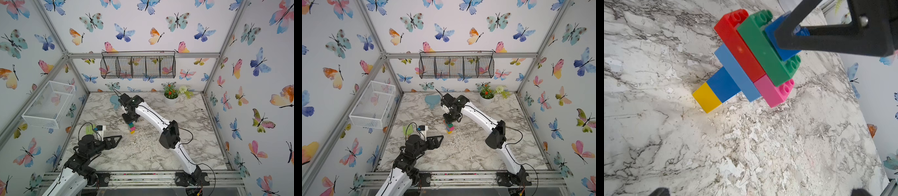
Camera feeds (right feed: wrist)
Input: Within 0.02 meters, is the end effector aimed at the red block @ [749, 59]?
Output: No
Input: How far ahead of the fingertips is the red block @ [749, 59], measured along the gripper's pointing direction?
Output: 0.105 meters
